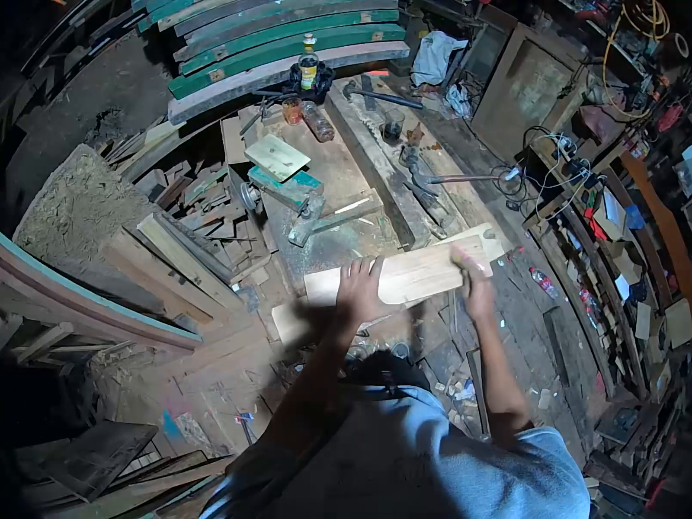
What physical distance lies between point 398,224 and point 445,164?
1.053 ft

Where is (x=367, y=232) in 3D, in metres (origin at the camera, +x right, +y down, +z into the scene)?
(0.056, -0.071, 0.705)

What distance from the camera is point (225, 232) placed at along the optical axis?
1.215m

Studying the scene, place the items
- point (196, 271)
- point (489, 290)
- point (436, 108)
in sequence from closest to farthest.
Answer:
1. point (489, 290)
2. point (196, 271)
3. point (436, 108)

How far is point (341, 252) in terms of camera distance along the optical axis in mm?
688

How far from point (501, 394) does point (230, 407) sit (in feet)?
4.628

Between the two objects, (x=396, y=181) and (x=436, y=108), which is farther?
(x=436, y=108)

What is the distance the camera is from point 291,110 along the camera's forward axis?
31.70 inches

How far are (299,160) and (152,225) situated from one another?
1.903 ft

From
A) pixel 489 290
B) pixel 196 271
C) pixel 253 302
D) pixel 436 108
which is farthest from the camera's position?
pixel 436 108

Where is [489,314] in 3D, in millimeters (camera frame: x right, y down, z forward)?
(329, 128, 539)

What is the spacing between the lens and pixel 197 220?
104.1cm

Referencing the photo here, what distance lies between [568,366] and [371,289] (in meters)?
1.775

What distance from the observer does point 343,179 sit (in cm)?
76.2

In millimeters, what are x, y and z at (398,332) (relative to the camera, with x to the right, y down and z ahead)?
(284, 399, 1387)

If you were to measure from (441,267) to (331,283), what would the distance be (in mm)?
270

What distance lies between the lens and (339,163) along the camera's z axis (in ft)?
2.586

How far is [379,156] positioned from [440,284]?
14.22 inches

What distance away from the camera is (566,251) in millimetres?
1465

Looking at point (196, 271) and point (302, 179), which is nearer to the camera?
point (302, 179)

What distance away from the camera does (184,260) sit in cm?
93.7

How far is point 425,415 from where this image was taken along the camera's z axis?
0.380 meters

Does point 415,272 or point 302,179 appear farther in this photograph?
point 302,179
